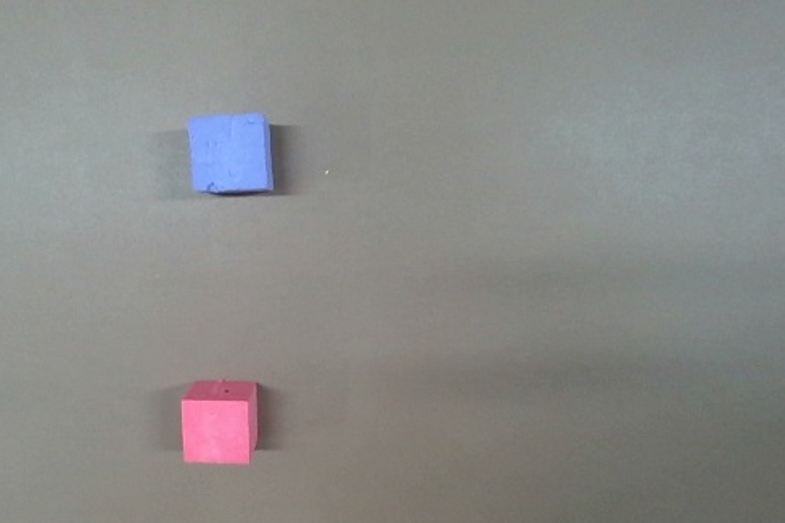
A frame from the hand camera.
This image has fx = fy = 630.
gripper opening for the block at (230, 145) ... 6.4 cm
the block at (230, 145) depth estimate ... 50.2 cm
